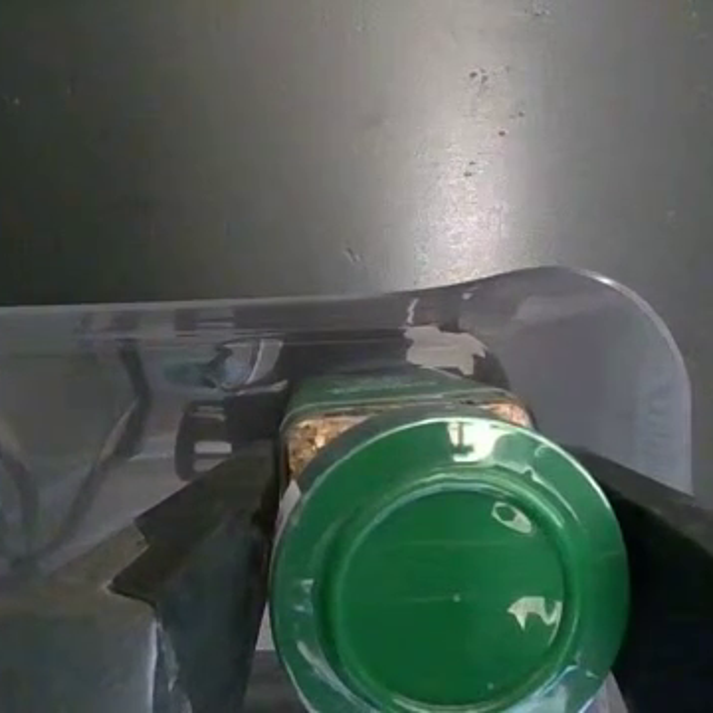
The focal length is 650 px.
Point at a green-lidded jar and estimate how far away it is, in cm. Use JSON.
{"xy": [450, 565], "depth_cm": 7.4}
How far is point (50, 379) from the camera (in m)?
0.186
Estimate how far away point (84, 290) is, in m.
0.187
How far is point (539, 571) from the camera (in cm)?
7.5
